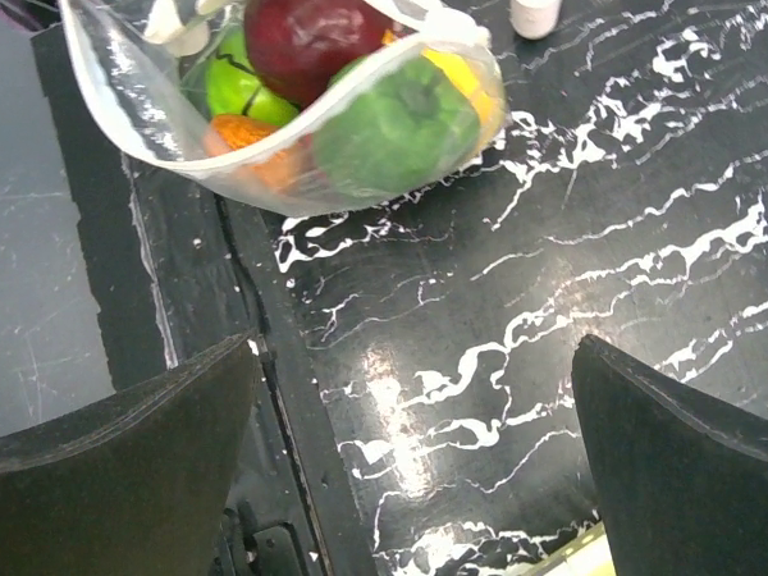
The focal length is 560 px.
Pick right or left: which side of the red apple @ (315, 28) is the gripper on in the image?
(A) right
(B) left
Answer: A
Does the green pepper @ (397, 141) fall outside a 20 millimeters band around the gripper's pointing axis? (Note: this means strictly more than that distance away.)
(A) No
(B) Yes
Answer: B
